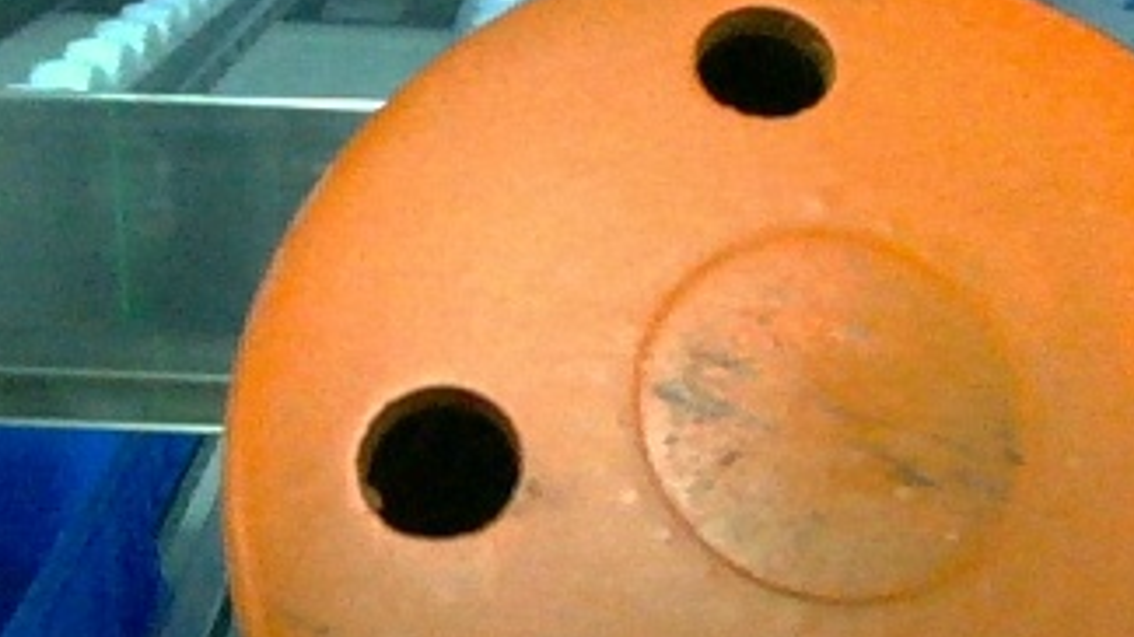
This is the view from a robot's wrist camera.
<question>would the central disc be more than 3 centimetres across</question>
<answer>No</answer>
